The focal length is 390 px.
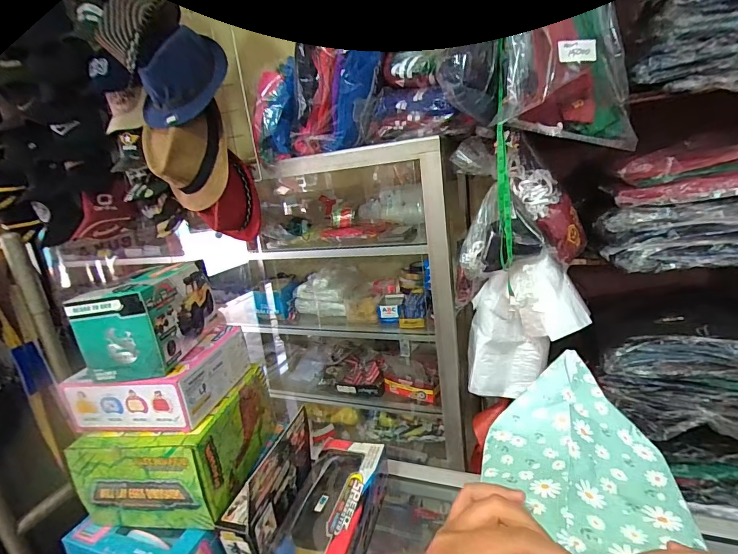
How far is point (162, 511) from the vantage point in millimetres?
390

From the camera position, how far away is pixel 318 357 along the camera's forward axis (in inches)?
52.64

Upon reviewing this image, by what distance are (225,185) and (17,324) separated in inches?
20.10

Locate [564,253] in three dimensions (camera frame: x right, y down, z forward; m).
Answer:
(0.387, -0.047, 0.771)

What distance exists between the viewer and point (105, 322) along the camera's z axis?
0.362 m

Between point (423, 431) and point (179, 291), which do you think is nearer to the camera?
point (179, 291)

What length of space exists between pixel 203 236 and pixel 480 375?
1.280 meters

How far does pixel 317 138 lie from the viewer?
2.938 feet

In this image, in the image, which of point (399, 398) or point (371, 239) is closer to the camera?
point (371, 239)

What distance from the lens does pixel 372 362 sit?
1.199 meters

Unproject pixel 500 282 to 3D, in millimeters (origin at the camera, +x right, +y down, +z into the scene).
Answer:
(294, 13, 870)

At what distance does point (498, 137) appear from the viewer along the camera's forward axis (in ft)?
2.383

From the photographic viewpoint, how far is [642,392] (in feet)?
2.794

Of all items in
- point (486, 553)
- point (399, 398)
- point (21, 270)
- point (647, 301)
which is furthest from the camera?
point (399, 398)

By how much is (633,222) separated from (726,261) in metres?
0.179

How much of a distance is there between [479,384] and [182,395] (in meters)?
0.696

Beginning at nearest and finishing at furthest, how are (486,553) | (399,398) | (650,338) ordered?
(486,553), (650,338), (399,398)

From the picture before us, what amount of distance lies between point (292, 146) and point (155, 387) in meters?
0.679

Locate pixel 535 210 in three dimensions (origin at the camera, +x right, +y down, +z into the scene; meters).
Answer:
(0.327, -0.131, 0.765)

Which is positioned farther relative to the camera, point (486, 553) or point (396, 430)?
point (396, 430)

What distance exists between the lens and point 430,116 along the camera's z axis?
828 millimetres

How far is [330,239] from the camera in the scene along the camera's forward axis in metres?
1.052

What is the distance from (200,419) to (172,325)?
0.329 ft
